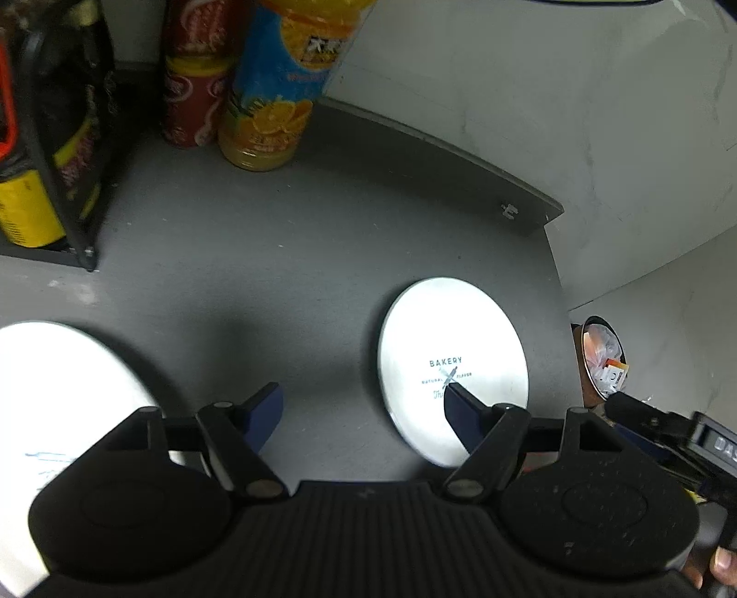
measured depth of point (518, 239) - 18 inches
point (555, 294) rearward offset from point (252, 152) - 7 inches
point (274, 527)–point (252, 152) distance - 11 inches
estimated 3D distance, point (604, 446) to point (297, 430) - 8 inches
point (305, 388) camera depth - 10 inches
